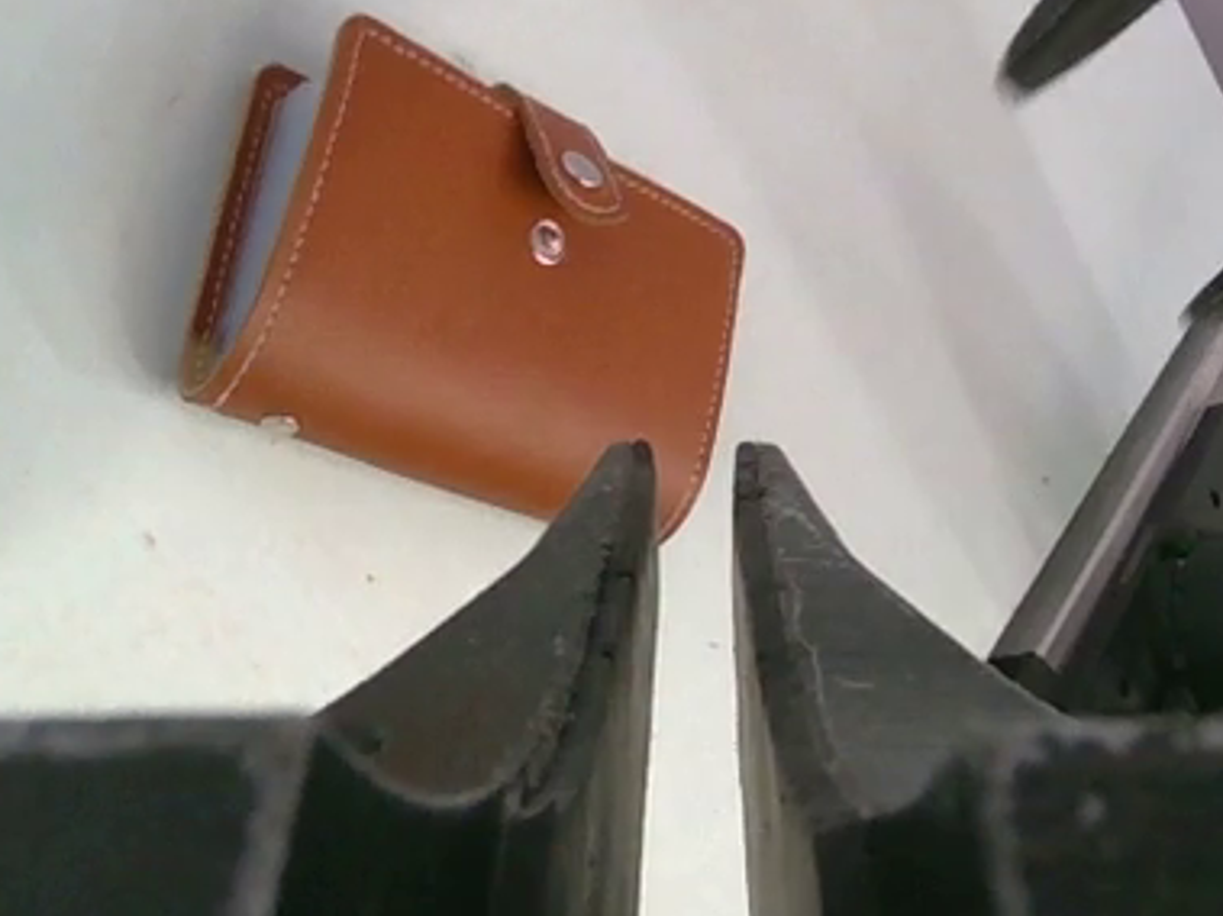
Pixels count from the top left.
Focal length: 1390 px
How far does the camera sit from the card holder located at [485, 327]?
A: 26.1 cm
B: 47.3 cm
Answer: A
Grasp planning: width of the card holder located at [485, 327]?
A: 53.4 cm
B: 18.3 cm
C: 31.3 cm
D: 10.7 cm
Answer: D
